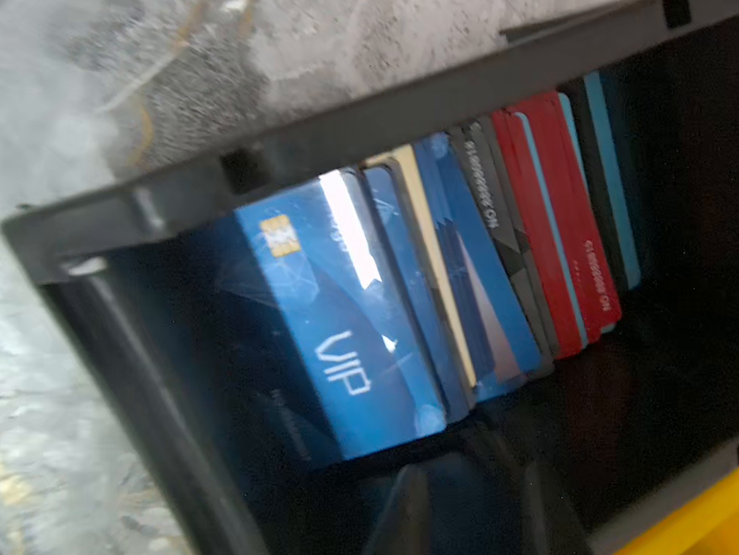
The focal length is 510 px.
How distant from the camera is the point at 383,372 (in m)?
0.169

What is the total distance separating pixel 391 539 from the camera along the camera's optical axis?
7.9 cm

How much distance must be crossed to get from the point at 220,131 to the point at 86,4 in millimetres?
44

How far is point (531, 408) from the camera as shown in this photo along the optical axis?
17.0 centimetres

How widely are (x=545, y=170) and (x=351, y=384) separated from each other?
0.292ft

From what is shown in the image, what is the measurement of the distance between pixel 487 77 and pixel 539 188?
7.8 cm

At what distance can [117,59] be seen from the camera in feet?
0.494

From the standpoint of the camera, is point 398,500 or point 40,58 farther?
point 40,58

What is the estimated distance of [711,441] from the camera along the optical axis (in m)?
0.131

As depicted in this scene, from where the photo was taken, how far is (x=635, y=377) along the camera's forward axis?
0.523 feet

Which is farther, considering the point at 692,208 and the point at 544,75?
the point at 692,208

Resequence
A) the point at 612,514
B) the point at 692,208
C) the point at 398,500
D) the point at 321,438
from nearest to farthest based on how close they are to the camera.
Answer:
the point at 398,500
the point at 612,514
the point at 692,208
the point at 321,438

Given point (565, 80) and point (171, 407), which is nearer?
point (565, 80)

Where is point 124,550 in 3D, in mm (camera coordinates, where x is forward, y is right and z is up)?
(195, -74, -79)

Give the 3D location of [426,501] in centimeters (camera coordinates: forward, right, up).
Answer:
(9.5, 1.1, -3.6)

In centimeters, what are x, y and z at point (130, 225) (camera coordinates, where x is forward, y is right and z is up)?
(9.2, -3.7, 0.9)

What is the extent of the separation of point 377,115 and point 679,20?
0.067 metres

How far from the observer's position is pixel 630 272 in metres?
0.186

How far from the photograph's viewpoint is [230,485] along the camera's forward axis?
0.472 ft

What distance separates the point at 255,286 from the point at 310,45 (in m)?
0.070

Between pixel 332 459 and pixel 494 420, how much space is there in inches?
2.14

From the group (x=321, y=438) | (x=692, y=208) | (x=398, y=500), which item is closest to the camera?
(x=398, y=500)

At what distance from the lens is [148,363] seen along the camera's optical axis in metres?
0.130
